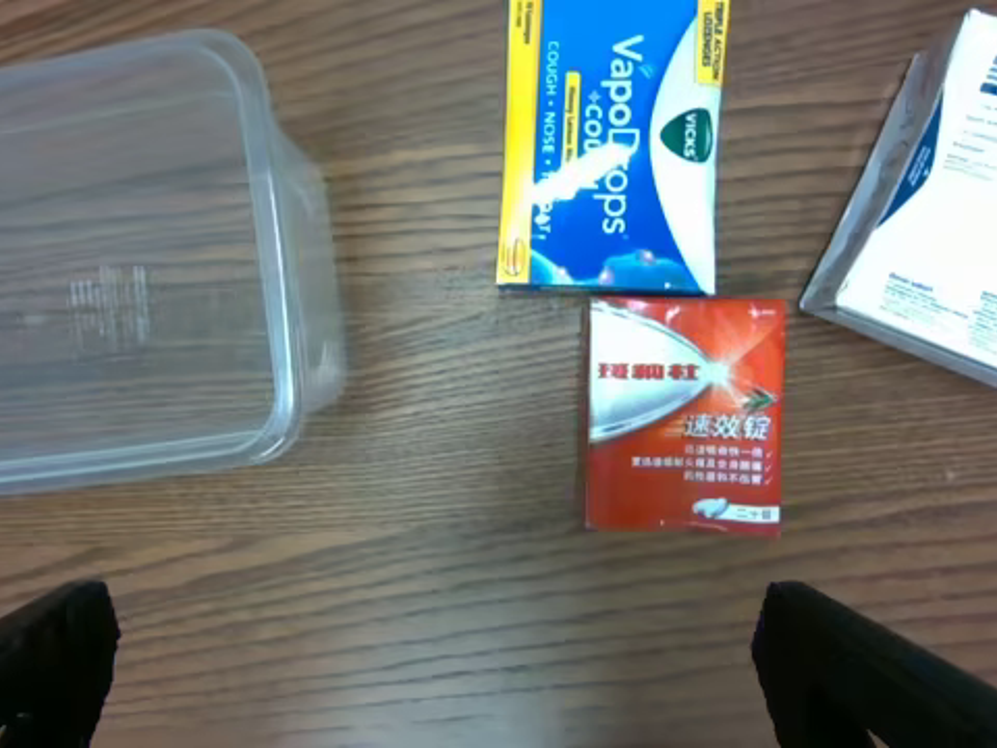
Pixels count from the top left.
lateral and vertical fingertip move to the container at (50, 217): 18 cm to the left and 1 cm up
the red packet L/R of the fingertips: Right
